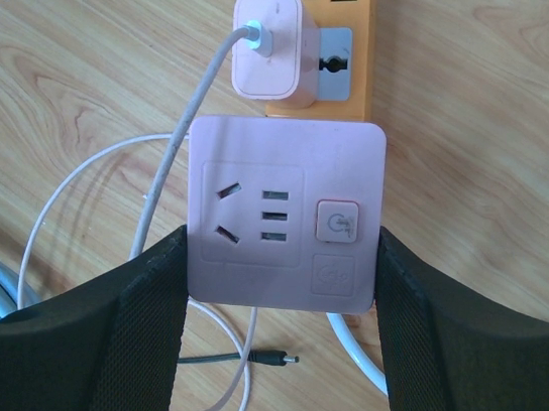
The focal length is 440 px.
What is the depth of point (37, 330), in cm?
6.3
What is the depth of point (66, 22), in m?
0.27
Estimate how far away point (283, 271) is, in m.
0.13
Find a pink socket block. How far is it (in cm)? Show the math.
Pixel: (285, 173)
Edges: (189, 207), (379, 219)
Apparent size = sqrt((379 - 189)^2 + (219 - 207)^2) = 190 px
True size: about 5.6 cm
Distance from the camera = focal length * true size / apparent size = 440 * 5.6 / 190 = 13.0 cm
